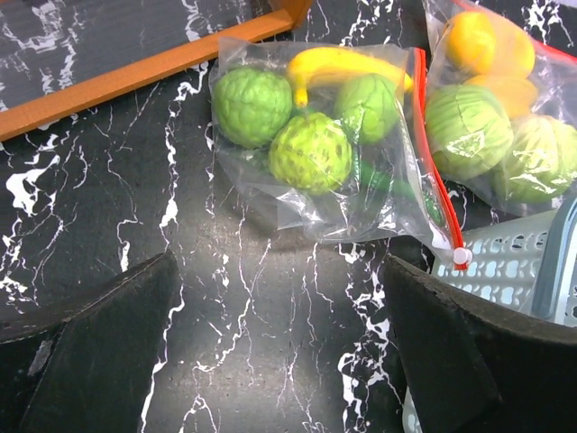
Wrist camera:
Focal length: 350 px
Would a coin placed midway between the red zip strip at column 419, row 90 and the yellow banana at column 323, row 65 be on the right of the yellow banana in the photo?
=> yes
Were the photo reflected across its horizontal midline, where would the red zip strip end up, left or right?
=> right
